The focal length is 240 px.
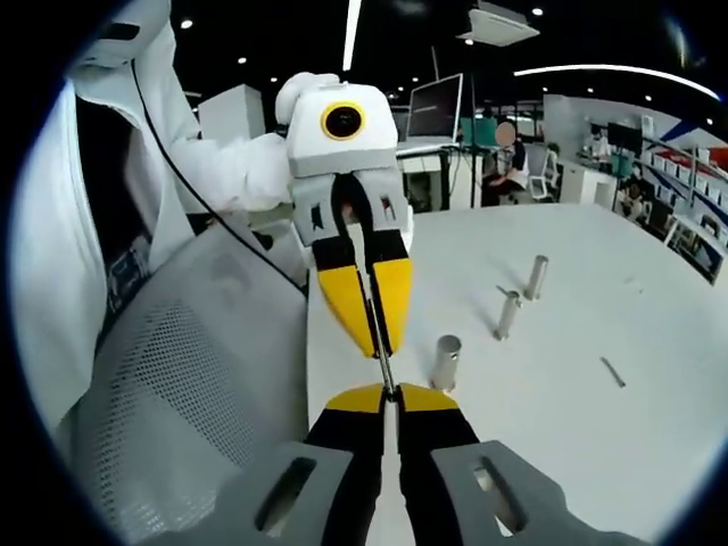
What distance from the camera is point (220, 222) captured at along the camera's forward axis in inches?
9.92

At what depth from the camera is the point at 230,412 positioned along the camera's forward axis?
0.511 ft

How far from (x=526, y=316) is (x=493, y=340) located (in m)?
0.069

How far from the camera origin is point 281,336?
274 mm

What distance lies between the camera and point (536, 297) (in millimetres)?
294

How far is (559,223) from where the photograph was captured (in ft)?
1.737

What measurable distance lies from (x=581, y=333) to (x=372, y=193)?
30.7cm

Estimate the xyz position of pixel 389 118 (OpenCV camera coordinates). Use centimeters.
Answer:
(0.7, -10.2, 13.1)

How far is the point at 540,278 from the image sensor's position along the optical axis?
10.91 inches

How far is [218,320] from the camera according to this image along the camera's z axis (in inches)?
7.85

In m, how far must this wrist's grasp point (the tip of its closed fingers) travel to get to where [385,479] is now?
0.097

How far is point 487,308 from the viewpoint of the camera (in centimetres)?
29.6

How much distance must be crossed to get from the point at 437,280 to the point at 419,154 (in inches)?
18.02

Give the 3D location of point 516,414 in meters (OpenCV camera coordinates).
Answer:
(0.127, 0.126, 0.170)

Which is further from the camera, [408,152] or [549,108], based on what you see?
[549,108]

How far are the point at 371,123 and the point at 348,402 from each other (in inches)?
6.01

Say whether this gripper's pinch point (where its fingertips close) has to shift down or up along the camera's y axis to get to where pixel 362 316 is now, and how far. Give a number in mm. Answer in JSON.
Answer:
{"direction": "up", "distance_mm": 43}

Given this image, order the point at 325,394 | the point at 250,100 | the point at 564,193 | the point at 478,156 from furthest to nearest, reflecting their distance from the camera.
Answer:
the point at 250,100 → the point at 564,193 → the point at 478,156 → the point at 325,394

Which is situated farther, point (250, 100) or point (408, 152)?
point (250, 100)

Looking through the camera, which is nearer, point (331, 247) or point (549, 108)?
point (331, 247)

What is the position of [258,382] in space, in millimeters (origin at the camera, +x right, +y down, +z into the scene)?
(-120, 105, 205)

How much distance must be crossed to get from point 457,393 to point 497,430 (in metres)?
0.056

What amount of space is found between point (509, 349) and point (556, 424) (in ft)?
0.348

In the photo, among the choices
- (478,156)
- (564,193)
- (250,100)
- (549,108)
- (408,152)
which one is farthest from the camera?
(549,108)

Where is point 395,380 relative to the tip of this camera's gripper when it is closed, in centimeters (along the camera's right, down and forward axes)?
(1.3, 4.0, 10.0)

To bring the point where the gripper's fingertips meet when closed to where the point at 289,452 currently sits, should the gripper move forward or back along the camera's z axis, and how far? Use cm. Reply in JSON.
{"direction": "back", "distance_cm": 7.3}

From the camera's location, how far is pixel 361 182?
159 mm
